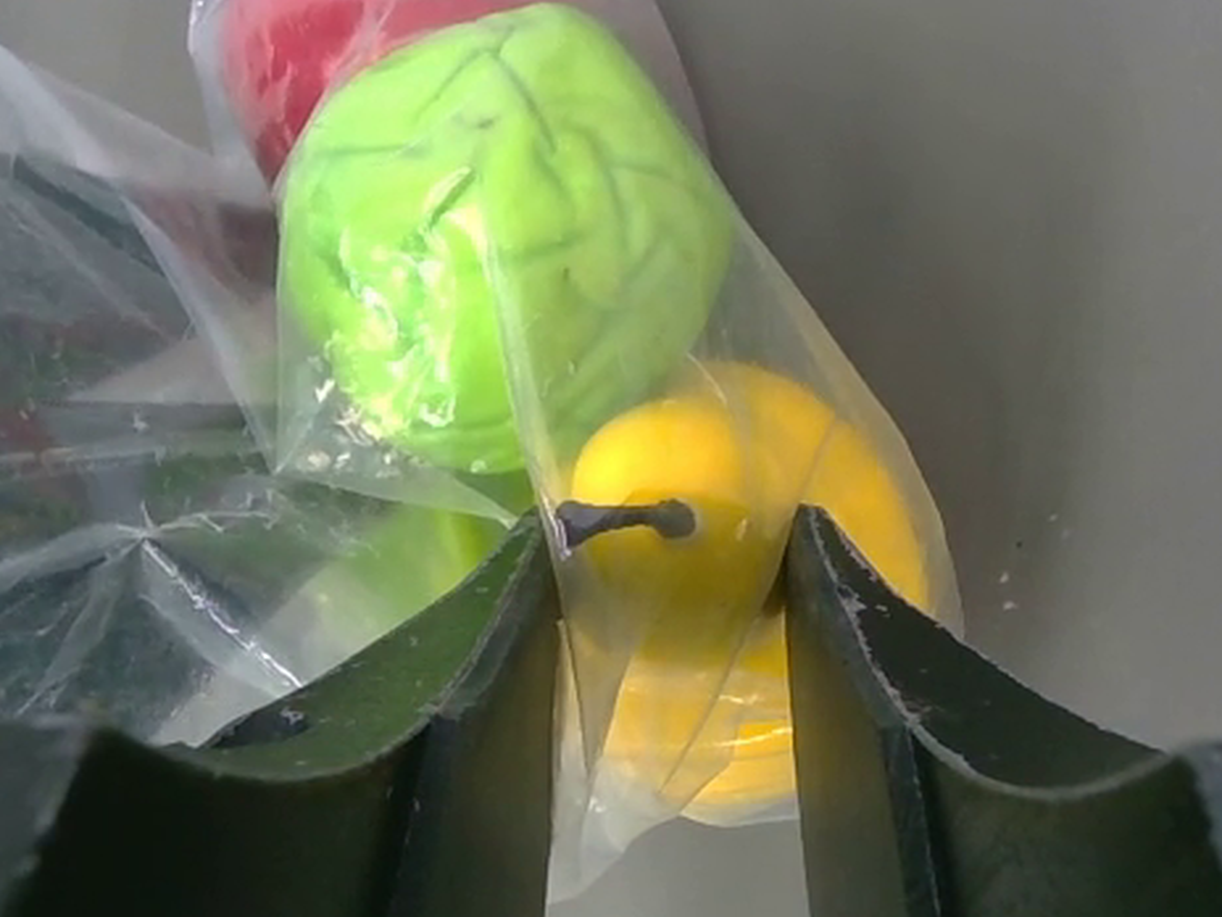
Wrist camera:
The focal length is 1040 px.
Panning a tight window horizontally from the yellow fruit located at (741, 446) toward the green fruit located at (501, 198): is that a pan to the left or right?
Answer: Left.
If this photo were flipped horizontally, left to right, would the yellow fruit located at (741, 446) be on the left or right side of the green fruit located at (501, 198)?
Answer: Left.
